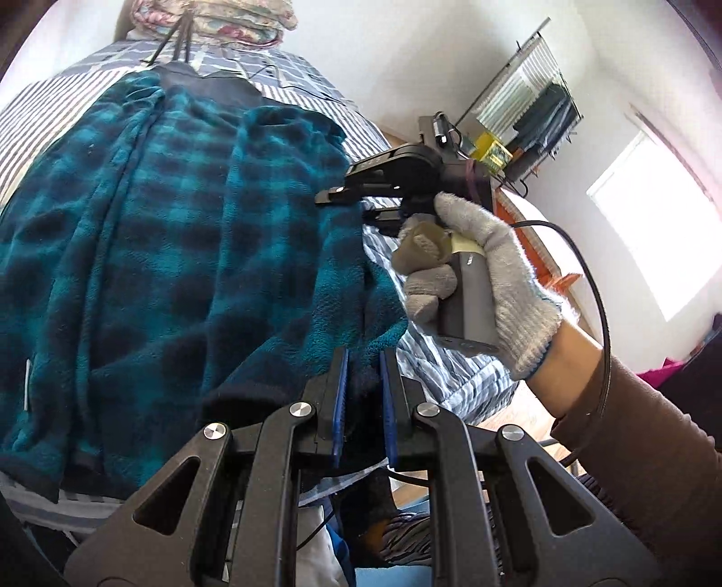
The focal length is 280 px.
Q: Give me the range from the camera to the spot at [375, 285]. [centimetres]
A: around 18.3 cm
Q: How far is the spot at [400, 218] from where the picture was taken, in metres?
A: around 0.226 m
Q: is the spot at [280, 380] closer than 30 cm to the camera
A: yes
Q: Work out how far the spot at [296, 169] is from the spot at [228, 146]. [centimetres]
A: around 10.0 cm
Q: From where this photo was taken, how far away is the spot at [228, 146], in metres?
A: around 0.287 m
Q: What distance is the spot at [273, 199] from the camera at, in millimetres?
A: around 254 mm
